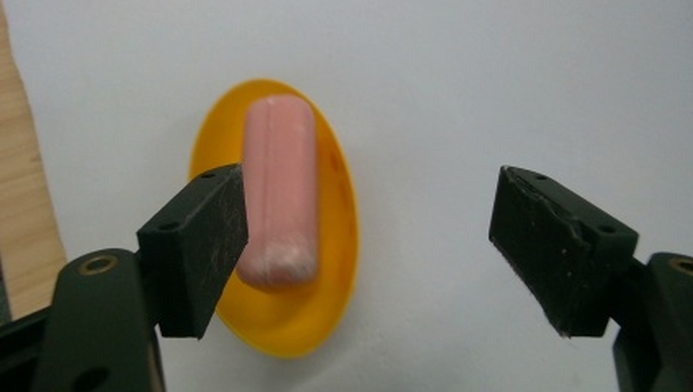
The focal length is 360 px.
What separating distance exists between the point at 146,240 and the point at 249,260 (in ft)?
0.266

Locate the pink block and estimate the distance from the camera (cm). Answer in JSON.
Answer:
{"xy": [278, 190], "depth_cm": 15.8}

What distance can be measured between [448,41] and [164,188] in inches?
8.86

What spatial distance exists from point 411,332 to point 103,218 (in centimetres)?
18.4

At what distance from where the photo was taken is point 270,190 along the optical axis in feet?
0.518

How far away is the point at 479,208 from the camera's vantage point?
22.0cm

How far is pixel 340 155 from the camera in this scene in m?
0.167

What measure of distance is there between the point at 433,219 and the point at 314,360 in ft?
0.341

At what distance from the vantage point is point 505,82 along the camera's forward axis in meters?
0.258

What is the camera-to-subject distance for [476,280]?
0.665ft

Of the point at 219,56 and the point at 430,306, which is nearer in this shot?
the point at 430,306

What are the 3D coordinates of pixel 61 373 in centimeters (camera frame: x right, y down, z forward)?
(-3.9, 2.4, 4.9)

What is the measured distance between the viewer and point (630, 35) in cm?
28.3

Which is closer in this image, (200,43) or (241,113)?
(241,113)

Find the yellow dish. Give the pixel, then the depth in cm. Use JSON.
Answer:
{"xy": [337, 245], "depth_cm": 17.3}

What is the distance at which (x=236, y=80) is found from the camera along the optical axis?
24.0cm

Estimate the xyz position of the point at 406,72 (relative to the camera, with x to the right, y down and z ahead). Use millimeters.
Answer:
(43, -89, 254)

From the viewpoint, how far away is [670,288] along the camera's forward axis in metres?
0.062

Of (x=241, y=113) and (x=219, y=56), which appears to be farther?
(x=219, y=56)
